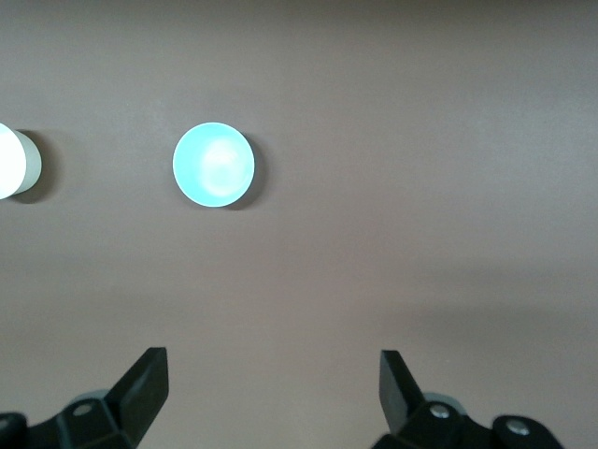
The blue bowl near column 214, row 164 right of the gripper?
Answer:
no
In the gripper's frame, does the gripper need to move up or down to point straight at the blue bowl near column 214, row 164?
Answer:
up
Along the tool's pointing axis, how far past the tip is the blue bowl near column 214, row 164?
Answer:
about 41.0 centimetres
